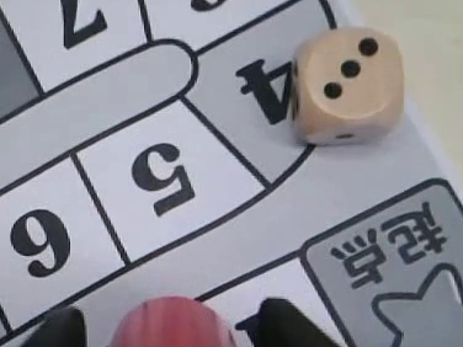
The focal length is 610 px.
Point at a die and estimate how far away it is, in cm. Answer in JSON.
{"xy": [349, 74], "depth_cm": 18.3}
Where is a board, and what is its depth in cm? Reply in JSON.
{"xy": [56, 133], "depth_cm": 21.8}
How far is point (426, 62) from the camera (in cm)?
20.7
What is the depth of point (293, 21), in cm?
21.4
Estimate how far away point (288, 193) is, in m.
0.206
